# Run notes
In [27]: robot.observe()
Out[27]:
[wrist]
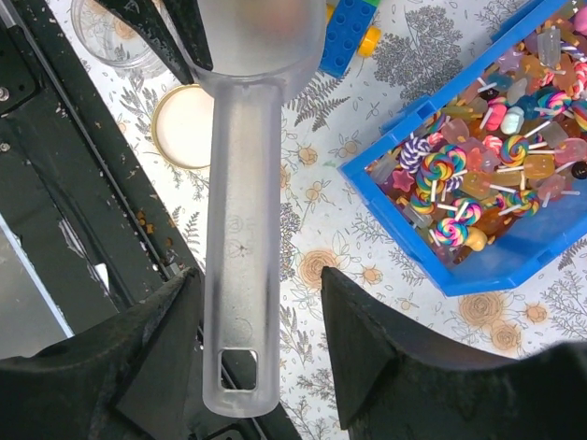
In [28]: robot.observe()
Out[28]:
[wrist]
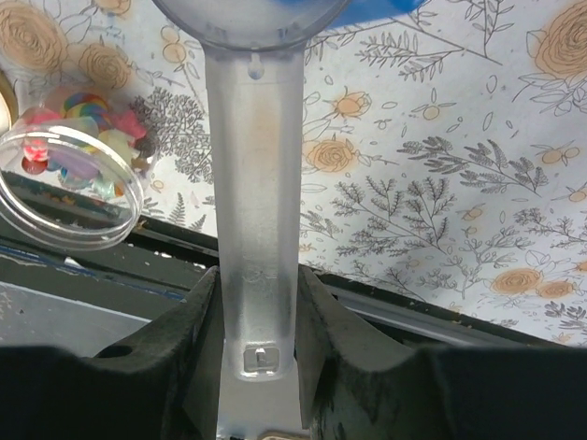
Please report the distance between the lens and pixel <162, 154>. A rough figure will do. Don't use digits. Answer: two hundred sixty-eight millimetres
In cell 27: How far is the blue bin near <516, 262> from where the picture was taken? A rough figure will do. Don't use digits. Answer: three hundred twenty-four millimetres
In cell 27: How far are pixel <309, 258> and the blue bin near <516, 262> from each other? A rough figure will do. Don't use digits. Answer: one hundred eighty-five millimetres
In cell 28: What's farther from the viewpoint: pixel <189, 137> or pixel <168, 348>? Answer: pixel <189, 137>
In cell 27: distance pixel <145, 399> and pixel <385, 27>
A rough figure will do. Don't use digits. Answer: four hundred fifteen millimetres
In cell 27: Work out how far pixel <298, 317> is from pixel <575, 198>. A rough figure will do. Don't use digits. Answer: two hundred sixty-seven millimetres
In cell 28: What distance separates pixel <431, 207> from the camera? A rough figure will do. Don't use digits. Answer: three hundred three millimetres
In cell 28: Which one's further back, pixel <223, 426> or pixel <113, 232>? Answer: pixel <223, 426>
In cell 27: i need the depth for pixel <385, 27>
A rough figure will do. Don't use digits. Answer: four hundred five millimetres
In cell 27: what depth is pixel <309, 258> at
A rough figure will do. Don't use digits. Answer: four hundred twenty-four millimetres
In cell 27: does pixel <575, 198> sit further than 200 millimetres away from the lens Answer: yep
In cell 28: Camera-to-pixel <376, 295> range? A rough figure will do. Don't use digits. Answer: four hundred twenty millimetres
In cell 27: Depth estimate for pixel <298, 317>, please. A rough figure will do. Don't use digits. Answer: four hundred twenty-nine millimetres
